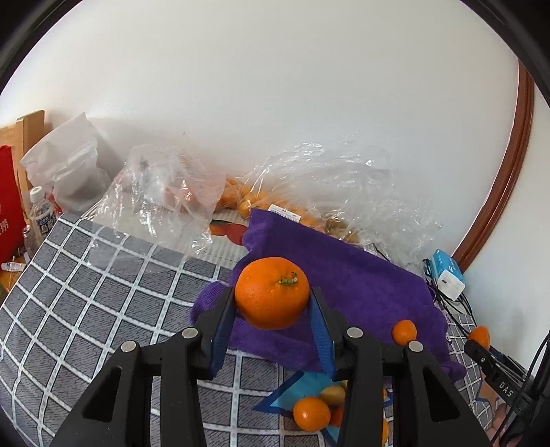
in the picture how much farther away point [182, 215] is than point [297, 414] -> 5.1 inches
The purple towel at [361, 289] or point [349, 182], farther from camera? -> point [349, 182]
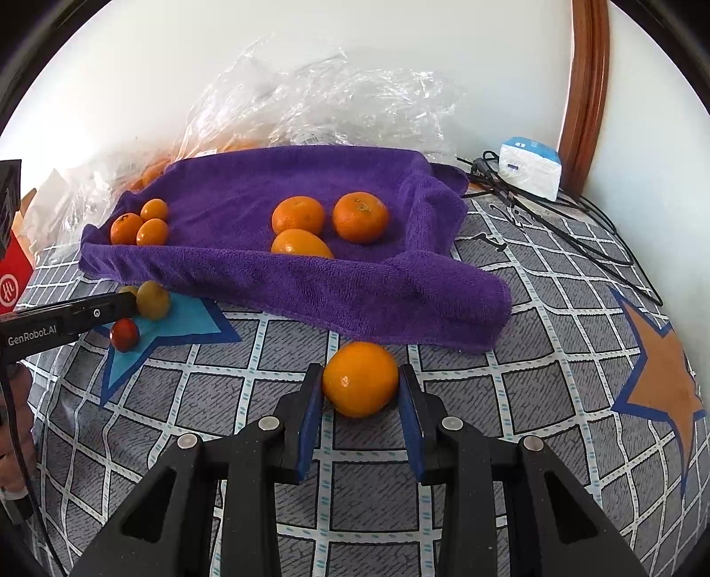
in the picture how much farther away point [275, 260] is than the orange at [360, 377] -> 1.4 inches
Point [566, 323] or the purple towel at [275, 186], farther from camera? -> the purple towel at [275, 186]
